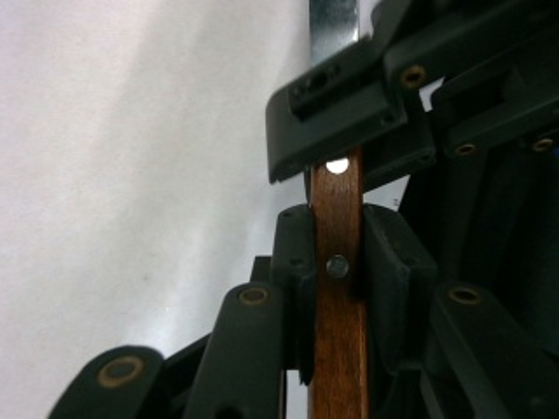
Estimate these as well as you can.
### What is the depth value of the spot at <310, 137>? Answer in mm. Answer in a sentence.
The spot at <310, 137> lies at roughly 93 mm from the camera.

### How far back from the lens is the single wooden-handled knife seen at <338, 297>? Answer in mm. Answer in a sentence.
From the lens, the single wooden-handled knife seen at <338, 297> is about 85 mm away.

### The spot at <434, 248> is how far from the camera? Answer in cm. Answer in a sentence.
The spot at <434, 248> sits 22.1 cm from the camera.

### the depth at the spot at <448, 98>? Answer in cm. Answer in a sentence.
From where the picture was taken, the spot at <448, 98> is about 10.1 cm away.

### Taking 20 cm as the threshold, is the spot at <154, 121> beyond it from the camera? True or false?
false

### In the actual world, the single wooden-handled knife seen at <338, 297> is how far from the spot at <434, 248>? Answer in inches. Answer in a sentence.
The estimated distance from the spot at <434, 248> to the single wooden-handled knife seen at <338, 297> is 6.2 in.

